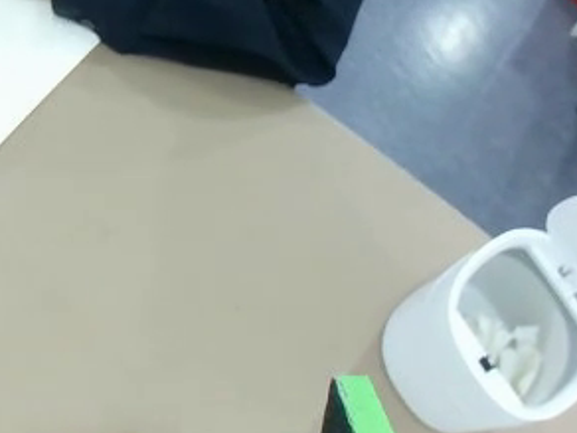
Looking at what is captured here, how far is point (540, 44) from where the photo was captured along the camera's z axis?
2.009 meters

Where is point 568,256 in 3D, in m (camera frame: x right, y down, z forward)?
(0.214, 0.029, 0.521)

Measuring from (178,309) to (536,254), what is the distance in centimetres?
29.0

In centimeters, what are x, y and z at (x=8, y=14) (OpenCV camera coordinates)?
(-26.5, -19.7, 63.9)

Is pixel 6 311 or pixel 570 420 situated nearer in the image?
pixel 6 311

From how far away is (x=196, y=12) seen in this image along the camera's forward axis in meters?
0.613

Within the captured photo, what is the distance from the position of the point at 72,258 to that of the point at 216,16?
244mm

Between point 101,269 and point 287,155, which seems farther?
point 287,155

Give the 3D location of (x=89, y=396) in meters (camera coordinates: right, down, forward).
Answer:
(-0.155, 0.143, 0.541)

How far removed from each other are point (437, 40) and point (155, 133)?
4.731 feet

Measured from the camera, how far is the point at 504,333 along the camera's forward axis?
0.599m

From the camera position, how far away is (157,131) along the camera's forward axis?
63.4 cm

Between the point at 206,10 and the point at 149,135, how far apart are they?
0.402 feet

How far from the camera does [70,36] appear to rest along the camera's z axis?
647 mm

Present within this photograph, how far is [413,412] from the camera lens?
1.940 feet

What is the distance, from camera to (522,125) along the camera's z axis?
1885 millimetres

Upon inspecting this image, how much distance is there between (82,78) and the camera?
2.081 ft

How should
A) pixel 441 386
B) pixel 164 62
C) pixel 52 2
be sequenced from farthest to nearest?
1. pixel 164 62
2. pixel 52 2
3. pixel 441 386

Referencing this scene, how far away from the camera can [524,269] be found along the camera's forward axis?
22.09 inches

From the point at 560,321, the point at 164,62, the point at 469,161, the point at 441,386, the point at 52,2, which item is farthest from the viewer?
the point at 469,161

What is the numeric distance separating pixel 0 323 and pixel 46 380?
0.197 feet

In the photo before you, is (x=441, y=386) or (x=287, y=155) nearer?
(x=441, y=386)

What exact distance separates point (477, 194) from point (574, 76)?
57.2 cm
